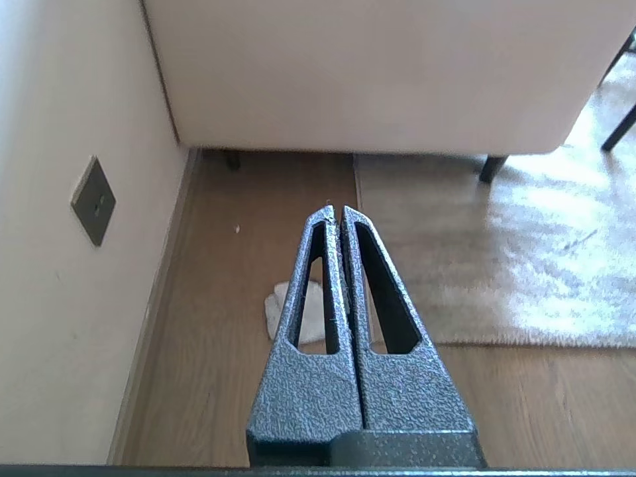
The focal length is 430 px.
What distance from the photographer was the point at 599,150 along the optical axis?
124.1cm

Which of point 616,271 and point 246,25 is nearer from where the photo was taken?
point 246,25

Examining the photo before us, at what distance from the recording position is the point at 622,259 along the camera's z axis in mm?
999

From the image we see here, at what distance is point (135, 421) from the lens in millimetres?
676

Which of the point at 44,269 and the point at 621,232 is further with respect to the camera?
the point at 621,232

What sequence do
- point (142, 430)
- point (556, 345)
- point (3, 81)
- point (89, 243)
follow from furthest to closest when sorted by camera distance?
point (556, 345) > point (142, 430) > point (89, 243) > point (3, 81)

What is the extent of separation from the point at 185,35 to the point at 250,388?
632 mm

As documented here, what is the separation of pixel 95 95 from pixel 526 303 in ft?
2.82

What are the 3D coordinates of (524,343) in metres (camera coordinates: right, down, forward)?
(0.396, 0.203, 0.855)

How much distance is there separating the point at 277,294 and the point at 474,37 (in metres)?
0.58

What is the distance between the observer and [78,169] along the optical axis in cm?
50.3

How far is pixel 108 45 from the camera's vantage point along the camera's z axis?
1.889 feet

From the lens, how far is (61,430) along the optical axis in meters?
0.49

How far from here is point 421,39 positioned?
0.77 metres

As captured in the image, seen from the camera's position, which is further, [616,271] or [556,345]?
[616,271]

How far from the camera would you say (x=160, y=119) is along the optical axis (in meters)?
0.81

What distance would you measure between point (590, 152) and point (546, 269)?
48.0 cm

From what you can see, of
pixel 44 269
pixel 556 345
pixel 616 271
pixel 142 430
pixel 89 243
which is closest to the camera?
pixel 44 269

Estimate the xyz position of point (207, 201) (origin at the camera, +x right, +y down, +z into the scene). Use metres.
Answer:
(-0.273, -0.091, 1.046)

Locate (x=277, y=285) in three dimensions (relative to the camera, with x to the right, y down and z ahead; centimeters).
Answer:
(-8.4, 9.4, 86.0)

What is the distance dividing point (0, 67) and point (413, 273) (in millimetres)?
778

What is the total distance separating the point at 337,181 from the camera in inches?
43.69

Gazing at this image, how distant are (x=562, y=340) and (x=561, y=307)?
0.252 feet
